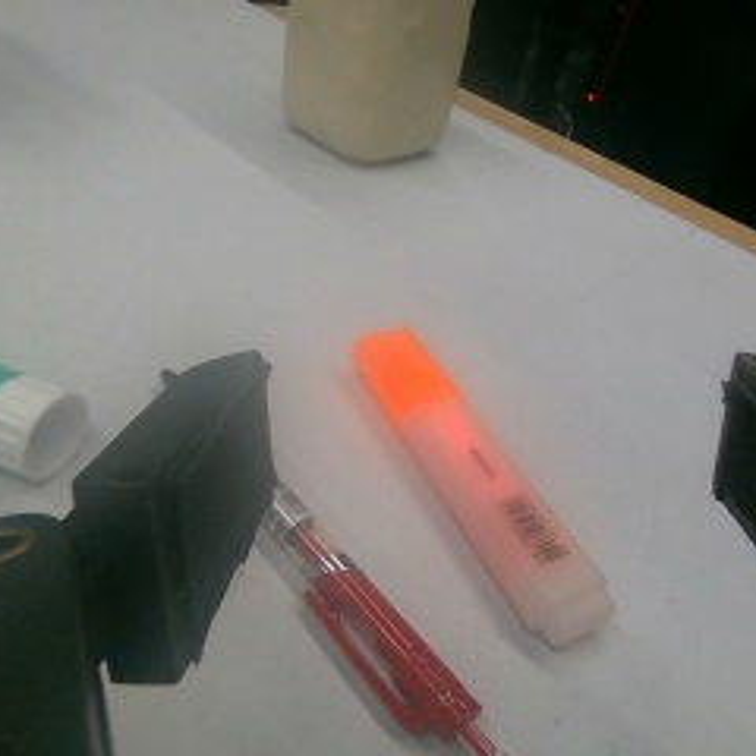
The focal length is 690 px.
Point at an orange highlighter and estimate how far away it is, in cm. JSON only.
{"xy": [546, 574], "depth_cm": 17.8}
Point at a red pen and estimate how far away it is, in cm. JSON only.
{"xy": [423, 697], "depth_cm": 15.3}
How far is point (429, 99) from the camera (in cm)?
39.0
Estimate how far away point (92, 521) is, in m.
0.065
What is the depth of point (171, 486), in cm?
6.8
